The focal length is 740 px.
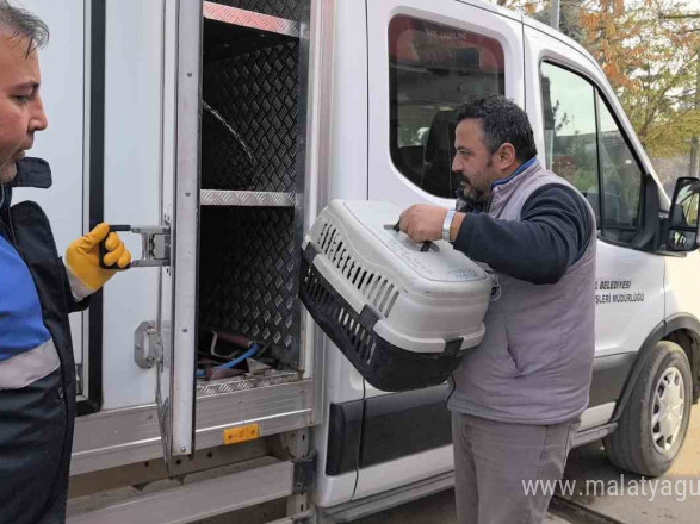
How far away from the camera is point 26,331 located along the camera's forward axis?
1.23 m

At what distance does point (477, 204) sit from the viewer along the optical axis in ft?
7.80

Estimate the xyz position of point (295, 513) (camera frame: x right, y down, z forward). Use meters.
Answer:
(-0.19, 0.89, 2.61)

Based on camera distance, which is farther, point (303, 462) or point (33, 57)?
point (303, 462)

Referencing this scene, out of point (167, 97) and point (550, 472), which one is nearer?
point (167, 97)

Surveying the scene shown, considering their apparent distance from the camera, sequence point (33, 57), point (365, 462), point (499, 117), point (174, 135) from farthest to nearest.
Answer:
point (365, 462) → point (499, 117) → point (174, 135) → point (33, 57)

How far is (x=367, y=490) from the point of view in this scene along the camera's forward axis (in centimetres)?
271

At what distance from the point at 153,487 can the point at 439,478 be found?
126 centimetres

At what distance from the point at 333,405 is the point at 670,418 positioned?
8.54ft

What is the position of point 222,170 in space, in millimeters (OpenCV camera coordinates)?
(-486, -347, 2811)

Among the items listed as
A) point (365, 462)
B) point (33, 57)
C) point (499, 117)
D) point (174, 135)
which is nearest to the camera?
point (33, 57)

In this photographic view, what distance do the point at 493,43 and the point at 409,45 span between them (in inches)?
20.0

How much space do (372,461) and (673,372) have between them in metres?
2.34

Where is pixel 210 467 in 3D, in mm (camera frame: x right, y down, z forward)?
(-464, 683, 2452)

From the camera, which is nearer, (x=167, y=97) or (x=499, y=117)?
(x=167, y=97)

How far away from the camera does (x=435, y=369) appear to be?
210 cm

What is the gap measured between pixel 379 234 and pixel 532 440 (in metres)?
0.74

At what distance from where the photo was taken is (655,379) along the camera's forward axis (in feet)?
13.3

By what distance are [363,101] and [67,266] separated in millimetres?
1218

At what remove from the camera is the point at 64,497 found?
143cm

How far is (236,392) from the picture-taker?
7.57 feet

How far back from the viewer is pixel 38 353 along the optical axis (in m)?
1.26

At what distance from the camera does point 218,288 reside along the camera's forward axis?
2.88 m
